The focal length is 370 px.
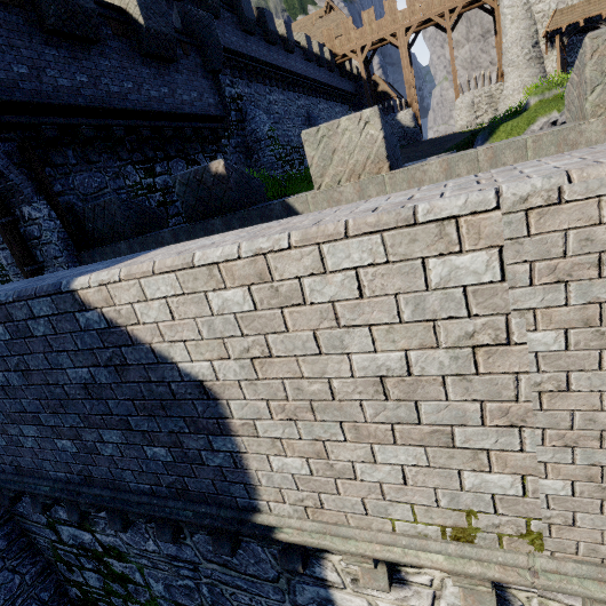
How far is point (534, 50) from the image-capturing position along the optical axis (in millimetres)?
27202

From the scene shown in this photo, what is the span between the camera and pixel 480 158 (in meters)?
5.05

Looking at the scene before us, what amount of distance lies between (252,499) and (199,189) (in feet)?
19.2

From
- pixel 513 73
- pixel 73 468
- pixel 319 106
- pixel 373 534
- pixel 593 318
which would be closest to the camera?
pixel 593 318

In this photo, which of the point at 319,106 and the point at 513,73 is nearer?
the point at 513,73

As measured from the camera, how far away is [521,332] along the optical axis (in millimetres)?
1916

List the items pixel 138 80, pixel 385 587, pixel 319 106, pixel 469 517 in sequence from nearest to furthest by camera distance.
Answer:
pixel 469 517
pixel 385 587
pixel 138 80
pixel 319 106

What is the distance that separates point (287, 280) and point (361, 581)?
11.5ft

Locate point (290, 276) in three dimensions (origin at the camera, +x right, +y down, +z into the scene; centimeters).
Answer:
(-7, -17, 233)

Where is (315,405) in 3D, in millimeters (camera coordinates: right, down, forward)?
(92, 751, 2686)

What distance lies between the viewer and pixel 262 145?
22.0m

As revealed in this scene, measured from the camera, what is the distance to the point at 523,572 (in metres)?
2.70

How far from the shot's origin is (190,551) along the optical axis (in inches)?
213

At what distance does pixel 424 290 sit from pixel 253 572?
4.93m

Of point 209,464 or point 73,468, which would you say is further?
point 73,468

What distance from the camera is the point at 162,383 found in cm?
326

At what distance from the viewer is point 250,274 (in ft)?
8.01

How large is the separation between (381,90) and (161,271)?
5026cm

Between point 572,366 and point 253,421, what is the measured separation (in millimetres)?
2240

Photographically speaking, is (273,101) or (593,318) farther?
(273,101)

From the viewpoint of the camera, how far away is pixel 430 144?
28.3m

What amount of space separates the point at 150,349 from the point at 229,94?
21.8 meters

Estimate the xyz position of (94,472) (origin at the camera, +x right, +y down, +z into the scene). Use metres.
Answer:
(-2.46, 2.01, 4.43)
